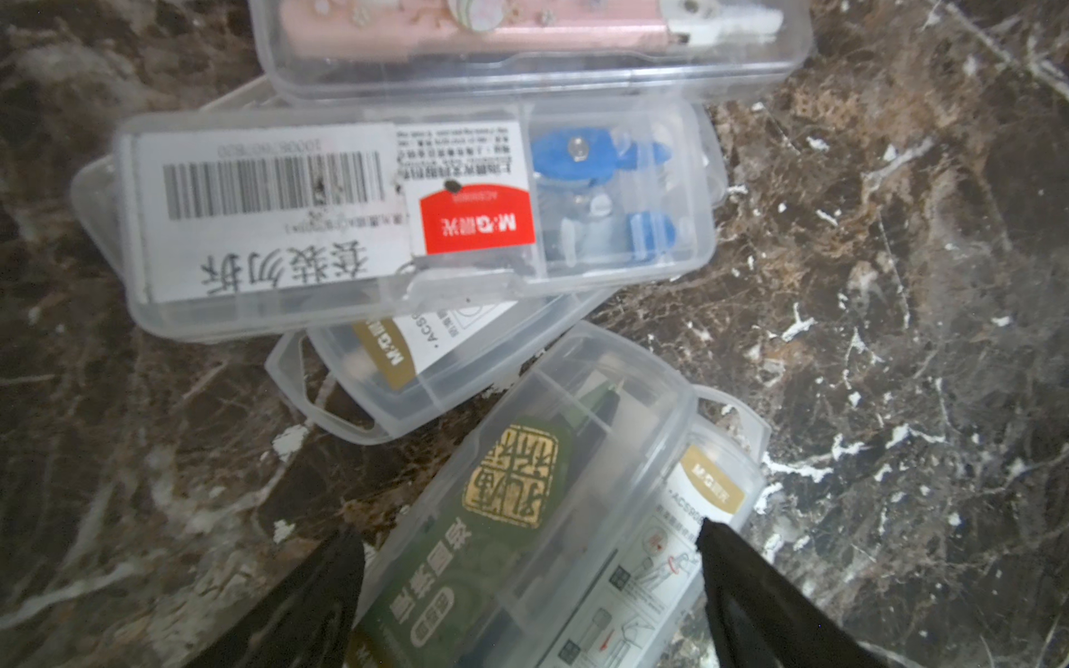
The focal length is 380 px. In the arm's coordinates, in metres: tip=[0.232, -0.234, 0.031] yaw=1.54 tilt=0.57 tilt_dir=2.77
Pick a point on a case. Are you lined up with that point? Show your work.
Case: at (625, 184)
Spot straight below the gripper: (515, 510)
Offset right in the image ≈ 0.021 m
Offset up in the image ≈ 0.084 m
Image right, in the arm's axes = (cos(yaw), sin(yaw)) = (cos(1.54), sin(1.54)) = (0.031, 1.000)
Image up, in the arm's axes = (-sin(yaw), cos(yaw)) = (-1.000, 0.031)
Move = offset right * image right + offset up * image up = 0.021 * (0.031, 1.000) + 0.084 * (-1.000, 0.031) = (-0.083, 0.024) m
New position = tip + move = (0.232, -0.234) + (-0.083, 0.024) = (0.149, -0.210) m
Length of the move = sqrt((-0.083)^2 + 0.024^2) = 0.086 m
Lined up (within 0.02 m)? 0.086 >= 0.02, so no
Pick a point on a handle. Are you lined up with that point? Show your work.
Handle: at (284, 365)
Spot straight below the gripper: (515, 510)
Offset right in the image ≈ -0.066 m
Offset up in the image ≈ 0.043 m
Image right, in the arm's axes = (cos(yaw), sin(yaw)) = (cos(1.54), sin(1.54)) = (0.031, 1.000)
Image up, in the arm's axes = (-sin(yaw), cos(yaw)) = (-1.000, 0.031)
Move = offset right * image right + offset up * image up = -0.066 * (0.031, 1.000) + 0.043 * (-1.000, 0.031) = (-0.045, -0.065) m
New position = tip + move = (0.232, -0.234) + (-0.045, -0.065) = (0.187, -0.299) m
Length of the move = sqrt((-0.045)^2 + (-0.065)^2) = 0.079 m
Lined up (within 0.02 m)? 0.079 >= 0.02, so no
